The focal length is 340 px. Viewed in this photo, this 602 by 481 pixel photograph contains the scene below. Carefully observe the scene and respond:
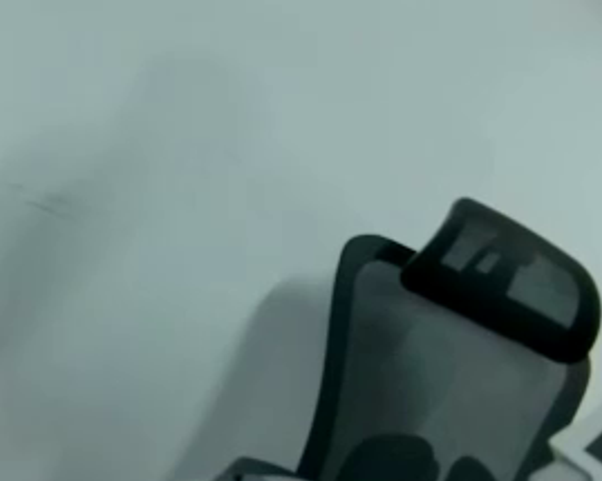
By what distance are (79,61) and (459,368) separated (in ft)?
2.899

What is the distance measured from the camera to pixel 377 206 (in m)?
0.722

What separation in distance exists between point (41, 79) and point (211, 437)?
0.794m

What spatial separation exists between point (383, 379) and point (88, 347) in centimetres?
53.6

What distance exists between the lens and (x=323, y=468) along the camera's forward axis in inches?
18.26

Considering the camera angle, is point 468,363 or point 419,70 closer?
point 468,363

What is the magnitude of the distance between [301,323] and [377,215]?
27.1 cm

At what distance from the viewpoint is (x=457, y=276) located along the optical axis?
0.561 metres

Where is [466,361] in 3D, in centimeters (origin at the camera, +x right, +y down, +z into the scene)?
(28.8, 19.3, 54.3)

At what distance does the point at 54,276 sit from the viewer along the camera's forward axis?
51.9 cm

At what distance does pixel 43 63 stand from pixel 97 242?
0.379 m

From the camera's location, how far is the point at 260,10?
2.190ft

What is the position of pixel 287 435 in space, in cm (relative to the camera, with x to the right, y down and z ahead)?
(-1.5, 40.4, 63.5)

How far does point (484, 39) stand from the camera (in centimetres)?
87.2

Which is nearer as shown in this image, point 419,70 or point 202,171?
point 202,171

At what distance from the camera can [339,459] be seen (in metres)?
0.463

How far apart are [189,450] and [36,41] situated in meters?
0.889

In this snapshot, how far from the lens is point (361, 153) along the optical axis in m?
0.719

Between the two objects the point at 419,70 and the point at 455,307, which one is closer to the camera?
the point at 455,307

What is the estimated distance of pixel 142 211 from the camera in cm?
57.9

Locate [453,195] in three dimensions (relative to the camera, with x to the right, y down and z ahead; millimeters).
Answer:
(348, -108, 785)
